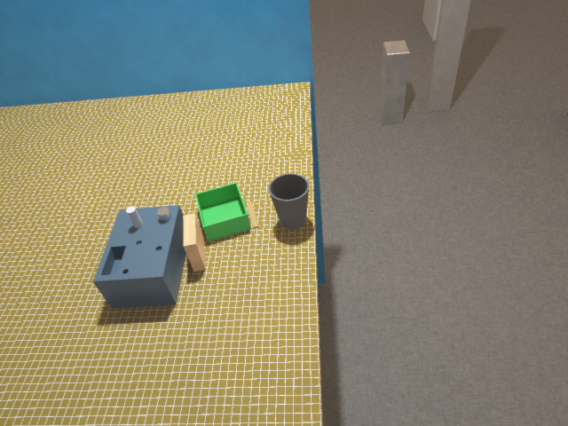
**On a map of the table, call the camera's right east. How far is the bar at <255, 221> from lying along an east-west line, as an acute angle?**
about 75 degrees

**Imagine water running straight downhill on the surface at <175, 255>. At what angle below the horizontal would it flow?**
about 90 degrees

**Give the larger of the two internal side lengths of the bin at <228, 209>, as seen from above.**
about 9.1cm

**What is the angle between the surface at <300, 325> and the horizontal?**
about 0 degrees

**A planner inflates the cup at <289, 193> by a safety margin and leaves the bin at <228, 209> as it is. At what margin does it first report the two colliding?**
about 5.0cm

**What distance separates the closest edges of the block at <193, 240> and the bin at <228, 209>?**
about 0.6cm

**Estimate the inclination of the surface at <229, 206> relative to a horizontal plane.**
about 0 degrees

